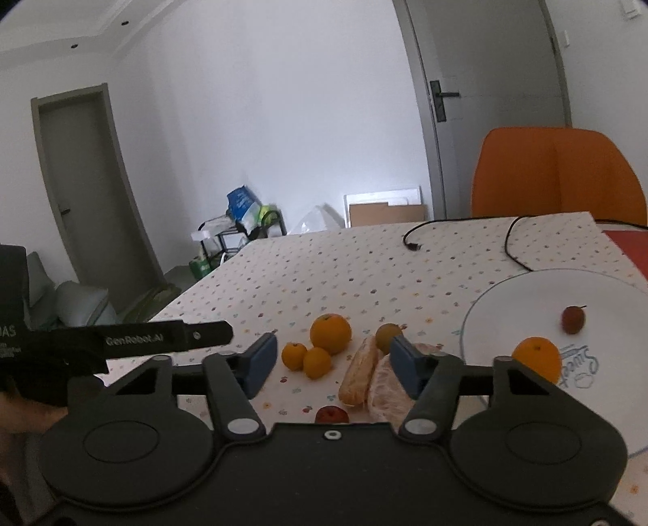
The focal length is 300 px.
[request] How far off is the small orange @ <316, 360> from whoever took this picture?
(A) 14.9 centimetres
(B) 25.4 centimetres
[reply] B
[request] If I'm looking through this camera, how far away is the brownish fruit @ <572, 320>?
(A) 20.3 centimetres
(B) 11.2 centimetres
[reply] A
[request] How far should the jaws open to grab the small orange @ <316, 360>?
(A) 1.2 centimetres
(B) 2.4 centimetres
(C) 0.6 centimetres
[reply] B
